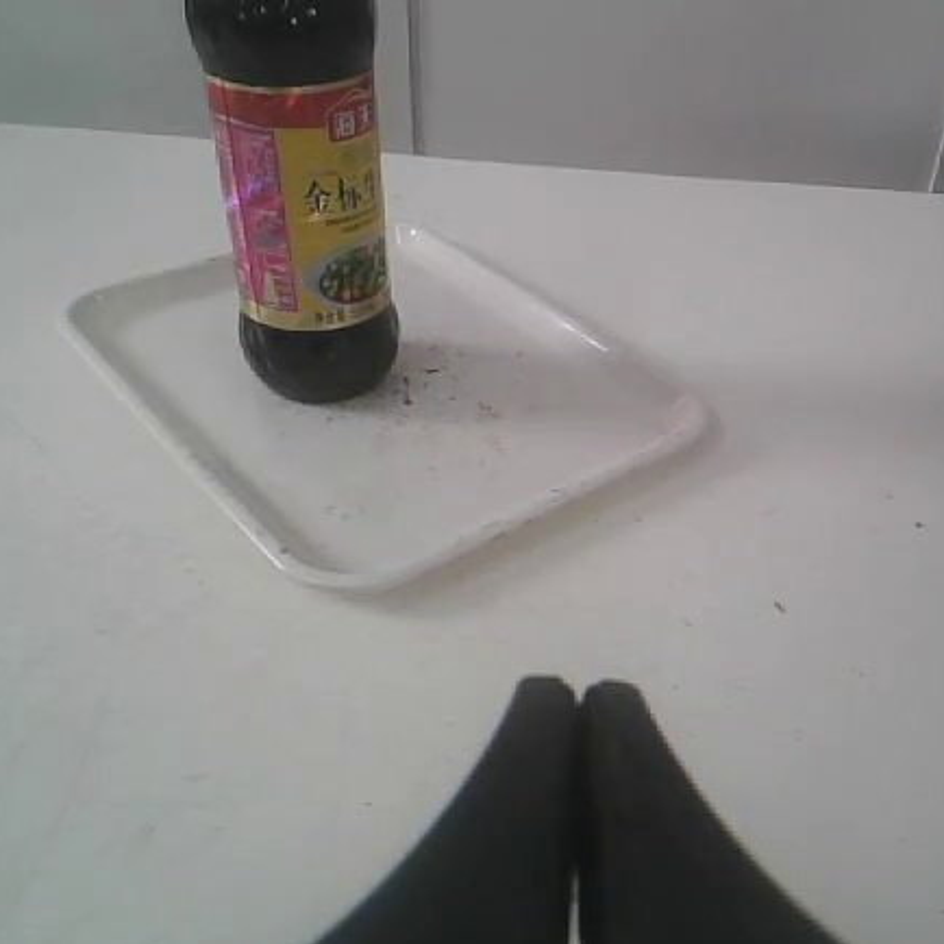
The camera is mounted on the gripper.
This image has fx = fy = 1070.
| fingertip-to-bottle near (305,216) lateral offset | Left by 0.097 metres. |
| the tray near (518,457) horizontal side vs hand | Left. |
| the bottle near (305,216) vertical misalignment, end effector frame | Up by 0.023 metres. |
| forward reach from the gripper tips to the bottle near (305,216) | 0.308 metres. |
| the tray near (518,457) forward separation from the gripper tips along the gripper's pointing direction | 0.304 metres. |
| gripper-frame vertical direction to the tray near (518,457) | Down. |
